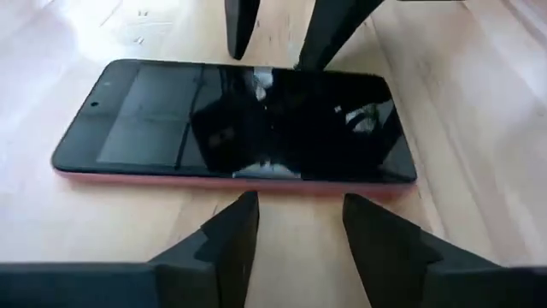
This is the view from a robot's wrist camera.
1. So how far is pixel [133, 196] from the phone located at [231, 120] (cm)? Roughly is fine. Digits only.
5
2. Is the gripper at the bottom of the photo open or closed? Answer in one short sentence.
The gripper is open, with a gap between its fingers.
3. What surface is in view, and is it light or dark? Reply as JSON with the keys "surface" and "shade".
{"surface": "wooden tabletop or boards", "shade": "light"}
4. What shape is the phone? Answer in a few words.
A flat rectangle with rounded corners
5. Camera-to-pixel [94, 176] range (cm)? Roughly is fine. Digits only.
11
